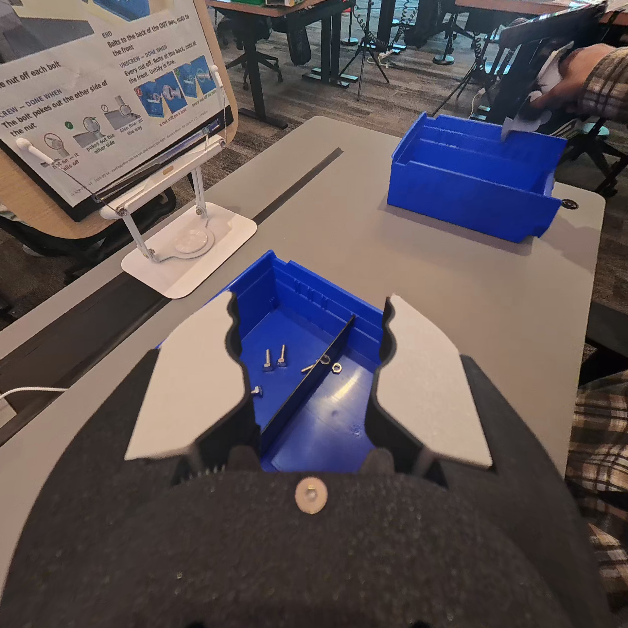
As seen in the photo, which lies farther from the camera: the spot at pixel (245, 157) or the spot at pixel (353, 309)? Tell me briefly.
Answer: I think the spot at pixel (245, 157).
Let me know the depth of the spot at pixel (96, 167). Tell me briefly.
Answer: Somewhere near 29.8 cm.
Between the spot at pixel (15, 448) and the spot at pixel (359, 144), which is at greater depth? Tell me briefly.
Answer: The spot at pixel (359, 144) is farther.
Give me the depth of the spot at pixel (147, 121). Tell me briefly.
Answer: 32.5 cm.
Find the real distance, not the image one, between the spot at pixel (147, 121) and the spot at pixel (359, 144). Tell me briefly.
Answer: Roughly 54.9 cm in a straight line.
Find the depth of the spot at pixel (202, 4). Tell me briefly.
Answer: Approximately 34.2 cm.
